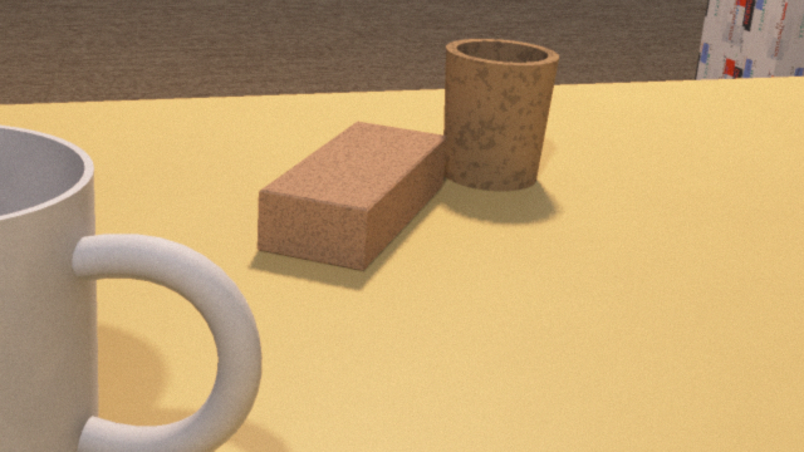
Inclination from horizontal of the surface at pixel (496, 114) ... 87 deg
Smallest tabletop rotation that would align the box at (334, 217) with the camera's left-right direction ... 72 deg
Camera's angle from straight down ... 69 deg
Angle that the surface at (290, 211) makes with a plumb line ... 0 deg
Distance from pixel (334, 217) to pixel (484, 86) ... 5 inches
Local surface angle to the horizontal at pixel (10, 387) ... 89 deg
